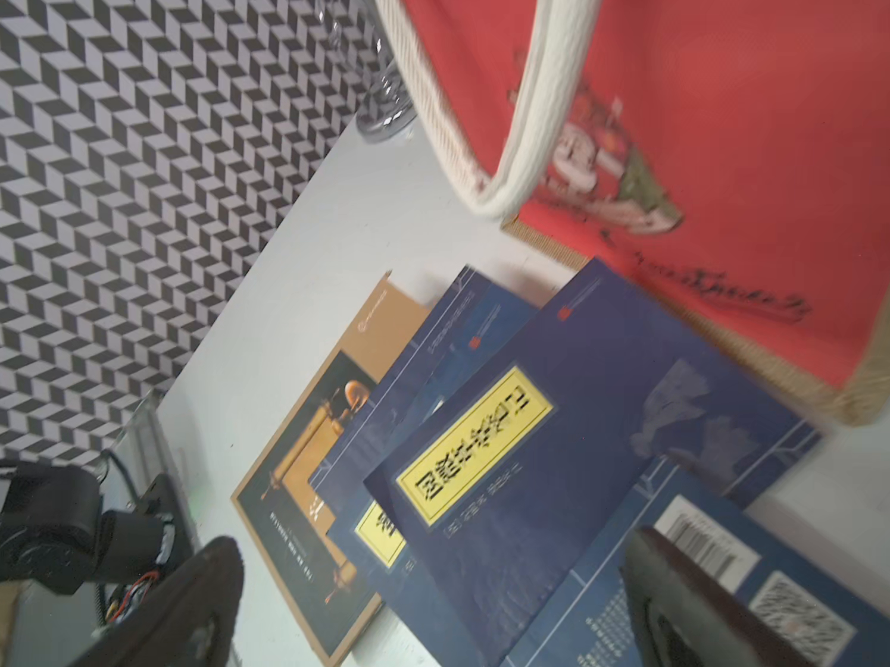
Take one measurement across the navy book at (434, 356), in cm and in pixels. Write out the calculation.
Actual span: about 17.6 cm
Opposite edges: (309, 483), (502, 288)
Span in pixels = sqrt((502 - 309)^2 + (483 - 288)^2) = 274 px
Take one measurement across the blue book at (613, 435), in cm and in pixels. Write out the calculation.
Actual span: about 17.6 cm
Opposite edges: (445, 596), (709, 344)
Span in pixels = sqrt((709 - 445)^2 + (596 - 344)^2) = 365 px
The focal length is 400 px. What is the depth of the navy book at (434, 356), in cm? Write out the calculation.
Depth = focal length * actual span / span in pixels = 400 * 17.6 / 274 = 25.7 cm
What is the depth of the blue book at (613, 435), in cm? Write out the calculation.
Depth = focal length * actual span / span in pixels = 400 * 17.6 / 365 = 19.3 cm
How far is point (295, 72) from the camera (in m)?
0.661
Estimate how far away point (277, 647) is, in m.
0.298
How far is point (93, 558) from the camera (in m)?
0.343
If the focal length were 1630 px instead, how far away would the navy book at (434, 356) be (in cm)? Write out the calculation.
Depth = focal length * actual span / span in pixels = 1630 * 17.6 / 274 = 104.7 cm
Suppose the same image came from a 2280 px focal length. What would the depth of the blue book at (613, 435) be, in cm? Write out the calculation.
Depth = focal length * actual span / span in pixels = 2280 * 17.6 / 365 = 109.9 cm
